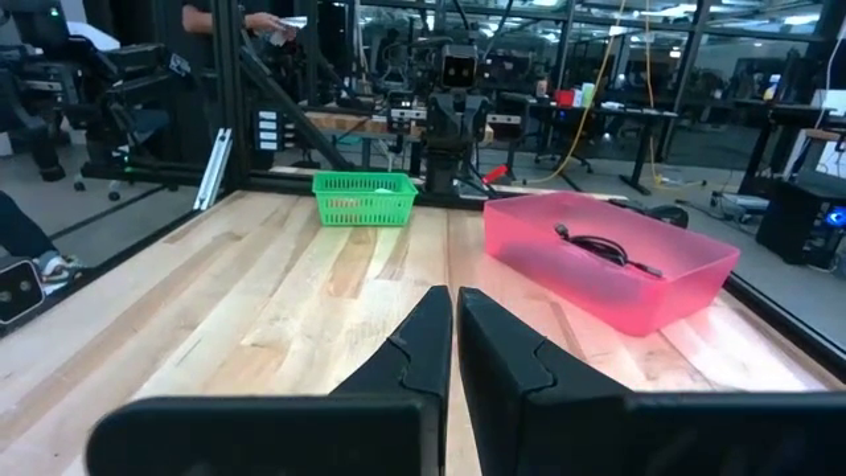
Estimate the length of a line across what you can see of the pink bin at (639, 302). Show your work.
Real size ≈ 26.9 cm
Edge pixels: (485, 222), (711, 300)
Size in pixels = √((711 - 485)² + (300 - 222)²) = 239 px
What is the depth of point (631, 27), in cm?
415.0
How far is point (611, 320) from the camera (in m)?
0.44
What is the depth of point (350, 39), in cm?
221.5
